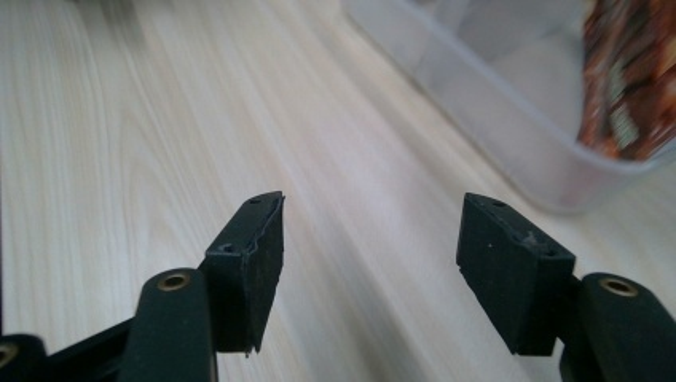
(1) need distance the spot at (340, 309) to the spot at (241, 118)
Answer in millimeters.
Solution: 125 millimeters
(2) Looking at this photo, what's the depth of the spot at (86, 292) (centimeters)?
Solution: 15.5 centimeters
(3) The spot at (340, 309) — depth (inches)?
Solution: 5.8 inches
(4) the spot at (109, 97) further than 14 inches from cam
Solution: No
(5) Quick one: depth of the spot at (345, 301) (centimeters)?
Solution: 14.9 centimeters
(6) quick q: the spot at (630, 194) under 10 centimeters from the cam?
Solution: No
